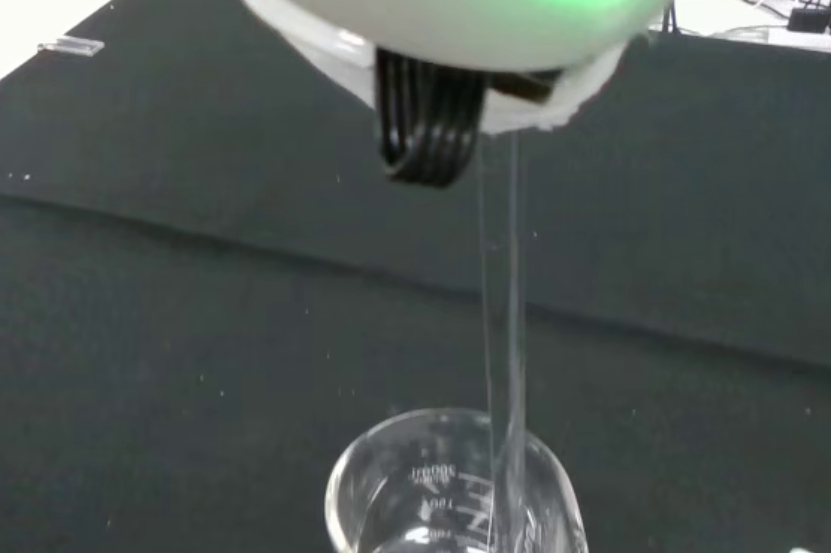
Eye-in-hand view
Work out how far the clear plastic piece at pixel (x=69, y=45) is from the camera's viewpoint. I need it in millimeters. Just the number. 671
